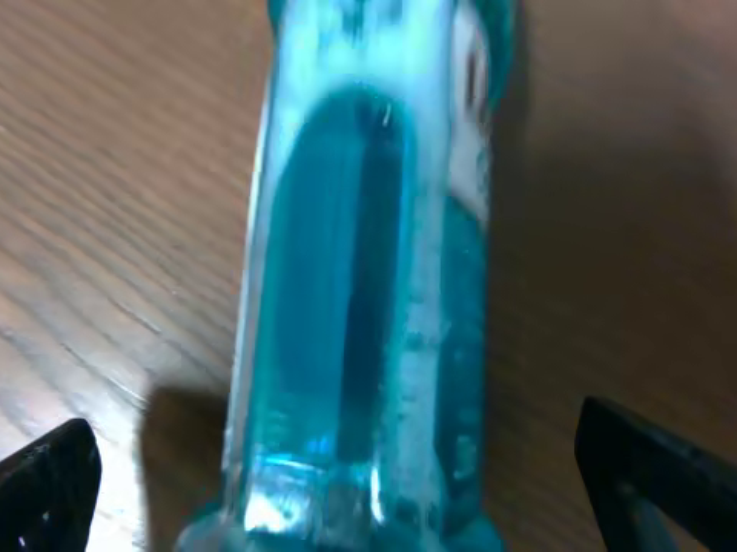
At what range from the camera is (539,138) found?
128 mm

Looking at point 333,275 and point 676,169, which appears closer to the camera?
point 333,275

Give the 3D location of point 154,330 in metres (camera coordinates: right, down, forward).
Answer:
(-0.049, 0.013, 0.111)

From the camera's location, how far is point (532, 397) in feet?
0.385

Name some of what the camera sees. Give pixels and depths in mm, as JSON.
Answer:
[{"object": "bottle", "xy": [366, 262], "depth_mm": 68}]

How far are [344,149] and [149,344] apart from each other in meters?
0.070

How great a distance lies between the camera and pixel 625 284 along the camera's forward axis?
0.124 m

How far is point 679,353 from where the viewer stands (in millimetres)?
123

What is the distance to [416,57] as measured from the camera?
7.3 centimetres

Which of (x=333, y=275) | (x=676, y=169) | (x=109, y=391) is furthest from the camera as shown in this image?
(x=676, y=169)

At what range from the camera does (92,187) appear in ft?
0.374

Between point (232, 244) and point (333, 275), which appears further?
point (232, 244)

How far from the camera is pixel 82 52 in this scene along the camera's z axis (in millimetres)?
119

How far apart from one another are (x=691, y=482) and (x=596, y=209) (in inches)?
2.86

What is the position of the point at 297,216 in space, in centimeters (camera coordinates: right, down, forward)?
(-1.0, -0.8, 6.9)

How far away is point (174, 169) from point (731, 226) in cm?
13.7

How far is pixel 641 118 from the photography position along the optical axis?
13.2cm

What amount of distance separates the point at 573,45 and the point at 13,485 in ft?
0.496
